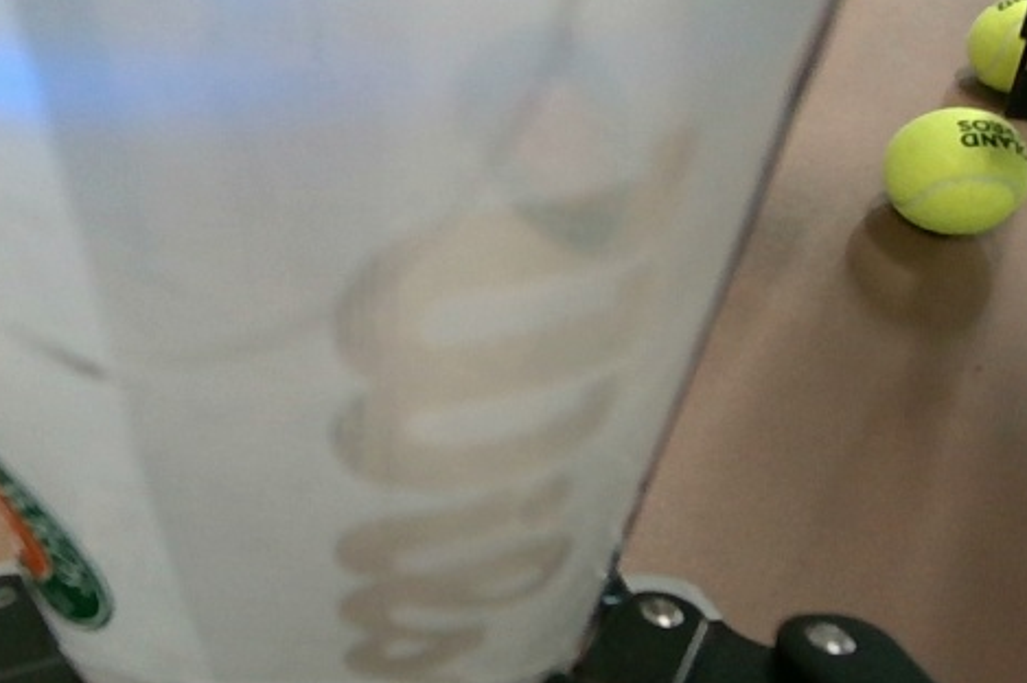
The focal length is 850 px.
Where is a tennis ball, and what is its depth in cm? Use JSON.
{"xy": [955, 171], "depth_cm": 44.2}
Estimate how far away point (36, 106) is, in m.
0.07
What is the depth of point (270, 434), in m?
0.08
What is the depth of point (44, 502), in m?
0.09
